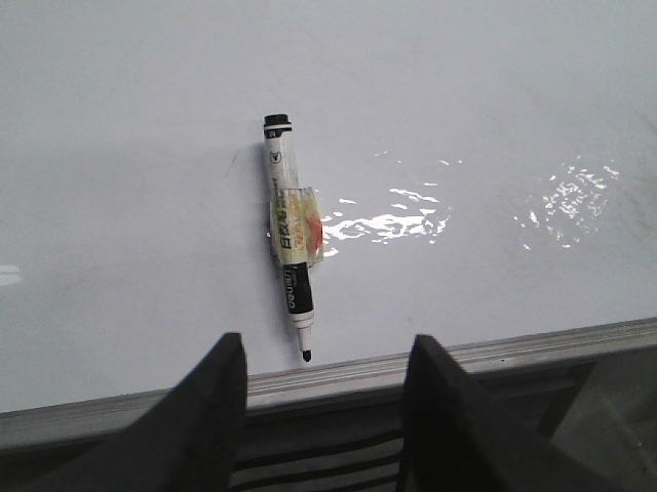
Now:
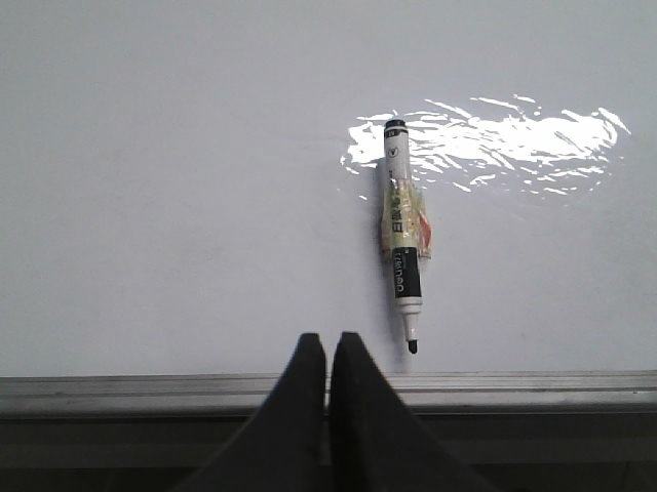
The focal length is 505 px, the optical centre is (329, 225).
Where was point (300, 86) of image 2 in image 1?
[160, 52]
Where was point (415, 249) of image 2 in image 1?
[305, 263]
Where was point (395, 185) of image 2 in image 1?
[280, 196]
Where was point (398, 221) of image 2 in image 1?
[286, 237]
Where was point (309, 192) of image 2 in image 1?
[188, 192]
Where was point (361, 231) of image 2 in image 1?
[250, 232]
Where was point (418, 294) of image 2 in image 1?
[309, 308]
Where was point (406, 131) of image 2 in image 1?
[289, 129]
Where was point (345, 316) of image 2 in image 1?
[239, 323]
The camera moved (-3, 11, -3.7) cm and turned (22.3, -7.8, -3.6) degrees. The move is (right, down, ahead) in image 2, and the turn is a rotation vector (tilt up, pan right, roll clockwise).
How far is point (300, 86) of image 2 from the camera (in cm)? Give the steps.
Same point in image 1: (160, 52)
Lens distortion: small
With the camera's turn undone = (160, 52) rotated by (-22.3, 7.8, 3.6) degrees = (245, 250)
Disparity in y = 250 - 86 = 164 px
Pixels from centre = 250 - 225 = 25 px
Depth = (focal length · move down - pixels from centre · move ahead) / disparity = (505 · 11 - 25 · (-3.7)) / 164 = (5555 - (-92.5)) / 164 = 5647.5 / 164 = 34.4 cm
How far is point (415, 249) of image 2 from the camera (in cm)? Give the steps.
Same point in image 1: (305, 263)
Lens distortion: small
With the camera's turn undone = (305, 263) rotated by (-22.3, 7.8, 3.6) degrees = (367, 479)
Disparity in y = 479 - 249 = 230 px
Pixels from centre = 479 - 225 = 254 px
Depth = (focal length · move down - pixels from centre · move ahead) / disparity = (505 · 11 - 254 · (-3.7)) / 230 = (5555 - (-939.8)) / 230 = 6494.8 / 230 = 28.2 cm
